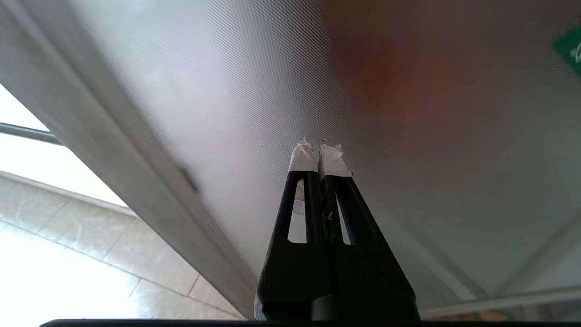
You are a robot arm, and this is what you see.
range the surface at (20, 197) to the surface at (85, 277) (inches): 41.6
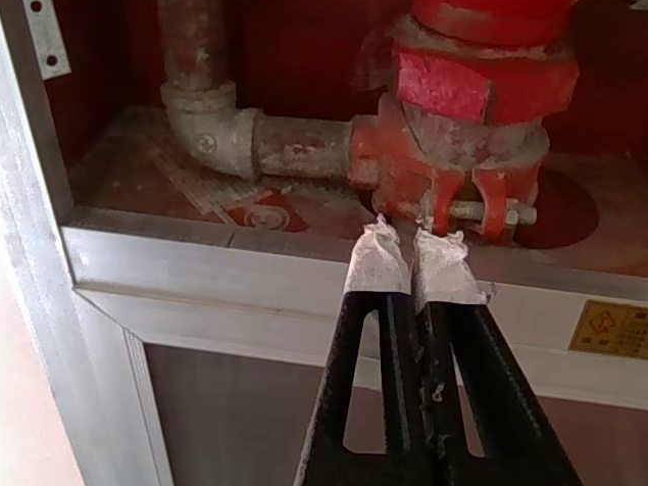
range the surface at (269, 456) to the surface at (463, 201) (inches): 8.7
